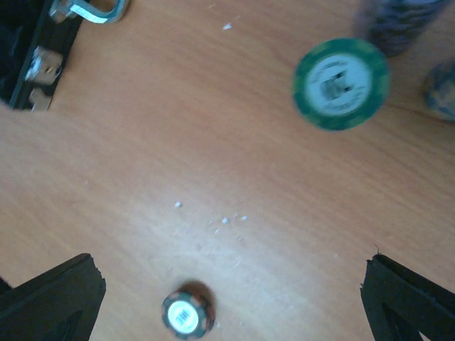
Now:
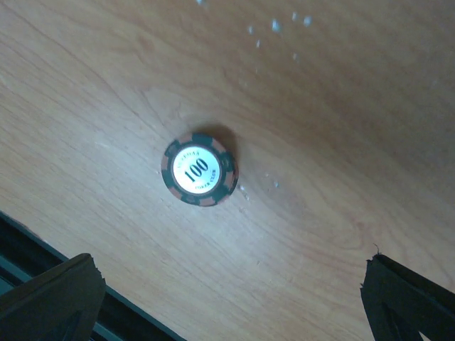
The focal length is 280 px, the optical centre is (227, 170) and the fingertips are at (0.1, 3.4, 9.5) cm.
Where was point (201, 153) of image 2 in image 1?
[184, 307]
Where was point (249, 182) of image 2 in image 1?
[222, 321]
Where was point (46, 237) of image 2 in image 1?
out of view
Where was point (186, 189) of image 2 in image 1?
[178, 329]
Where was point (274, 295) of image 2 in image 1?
out of view
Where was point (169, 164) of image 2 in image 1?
[165, 312]
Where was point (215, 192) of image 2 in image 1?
[196, 332]
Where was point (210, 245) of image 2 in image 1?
out of view
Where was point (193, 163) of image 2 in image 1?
[180, 312]
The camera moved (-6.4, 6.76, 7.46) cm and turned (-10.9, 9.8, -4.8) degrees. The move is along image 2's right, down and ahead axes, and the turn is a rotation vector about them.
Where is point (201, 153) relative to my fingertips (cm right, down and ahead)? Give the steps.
In image 1: (184, 307)
Lens distortion: small
With the camera's turn undone = (184, 307) rotated by (10.9, -9.8, 4.8) degrees = (129, 244)
Parallax in y = 244 - 153 = 91 px
Pixels from centre = 244 - 170 = 74 px
Depth = (focal length × move down - pixels from centre × move ahead) / parallax = (280 × 6.76 - 74 × 7.46) / 91 = (1892.8 - 552.04) / 91 = 1340.76 / 91 = 14.7 cm
Right of the camera = (x - centre x) × depth / focal length = (201 - 227) × 14.7 / 280 = -1.4 cm
Down from the camera = (y - centre y) × depth / focal length = (153 - 170) × 14.7 / 280 = -0.9 cm
Offset = (right, down, depth) - fingertips = (-1.4, -0.9, 14.7) - (0.1, 3.4, 9.5) = (-1.5, -4.3, 5.2) cm
Between the fingers? no
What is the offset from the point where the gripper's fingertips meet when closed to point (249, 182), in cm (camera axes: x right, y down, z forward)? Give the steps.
In image 1: (222, 321)
Lens distortion: small
With the camera's turn undone = (222, 321) rotated by (10.9, -9.8, 4.8) degrees = (166, 257)
Parallax in x = 166 - 249 = -83 px
Pixels from centre = 166 - 227 = -61 px
Depth = (focal length × move right - pixels from centre × move ahead) / parallax = (280 × (-6.4) - (-61) × 7.46) / (-83) = (-1792 - (-455.06)) / (-83) = -1336.94 / (-83) = 16.1 cm
Right of the camera = (x - centre x) × depth / focal length = (249 - 227) × 16.1 / 280 = 1.3 cm
Down from the camera = (y - centre y) × depth / focal length = (182 - 170) × 16.1 / 280 = 0.7 cm
Offset = (right, down, depth) - fingertips = (1.3, 0.7, 16.1) - (0.1, 3.4, 9.5) = (1.2, -2.7, 6.6) cm
Between the fingers? no
